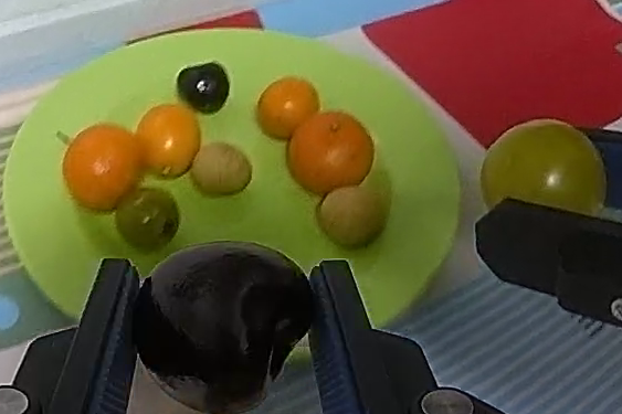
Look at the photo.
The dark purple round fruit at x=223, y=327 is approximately 2.6 cm in width.
